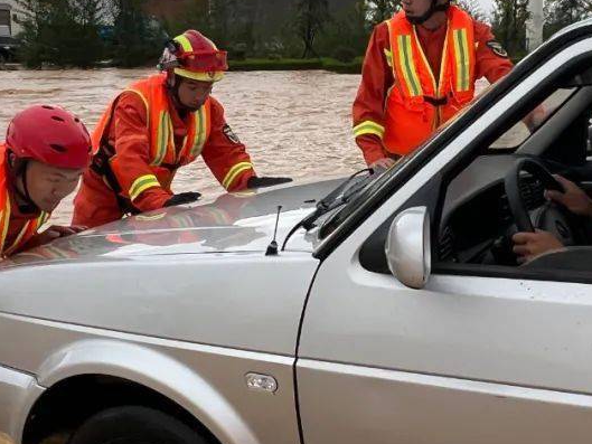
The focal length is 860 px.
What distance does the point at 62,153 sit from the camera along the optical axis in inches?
136

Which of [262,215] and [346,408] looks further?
[262,215]

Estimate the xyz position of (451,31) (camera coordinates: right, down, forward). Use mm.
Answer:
(814, -999, 4443)

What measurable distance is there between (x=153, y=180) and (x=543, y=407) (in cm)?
261

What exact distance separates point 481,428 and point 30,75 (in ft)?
106

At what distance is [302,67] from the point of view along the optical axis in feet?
114

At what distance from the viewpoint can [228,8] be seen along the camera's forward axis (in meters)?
42.0

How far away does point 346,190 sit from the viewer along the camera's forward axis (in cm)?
283

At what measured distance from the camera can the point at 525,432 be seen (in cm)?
189

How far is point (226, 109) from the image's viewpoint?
1806cm

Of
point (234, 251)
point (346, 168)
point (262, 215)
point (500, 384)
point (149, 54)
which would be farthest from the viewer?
point (149, 54)

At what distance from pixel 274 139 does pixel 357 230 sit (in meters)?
11.1

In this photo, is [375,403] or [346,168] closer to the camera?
[375,403]

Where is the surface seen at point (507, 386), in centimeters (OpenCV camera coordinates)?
(47, 36, 189)

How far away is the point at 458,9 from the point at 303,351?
2.90 m

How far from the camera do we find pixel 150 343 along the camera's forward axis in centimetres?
238

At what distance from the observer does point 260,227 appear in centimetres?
267

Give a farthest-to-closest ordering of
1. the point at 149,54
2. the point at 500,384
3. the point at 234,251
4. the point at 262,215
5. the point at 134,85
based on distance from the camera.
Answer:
the point at 149,54
the point at 134,85
the point at 262,215
the point at 234,251
the point at 500,384

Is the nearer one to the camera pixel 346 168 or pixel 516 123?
pixel 516 123

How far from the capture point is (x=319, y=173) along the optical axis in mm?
9841

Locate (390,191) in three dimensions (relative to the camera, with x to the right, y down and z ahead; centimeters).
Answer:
(23, -7, 212)

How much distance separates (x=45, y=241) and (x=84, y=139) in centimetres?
55

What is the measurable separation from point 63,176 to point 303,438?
1.75 meters
